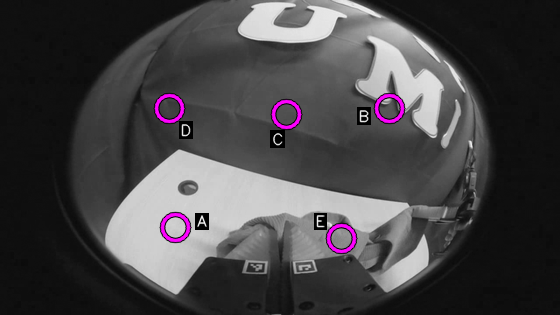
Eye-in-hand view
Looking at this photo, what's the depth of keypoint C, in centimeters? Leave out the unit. 37.6
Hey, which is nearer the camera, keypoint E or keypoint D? keypoint E
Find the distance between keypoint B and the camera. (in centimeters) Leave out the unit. 31.5
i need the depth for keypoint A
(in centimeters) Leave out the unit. 21.8
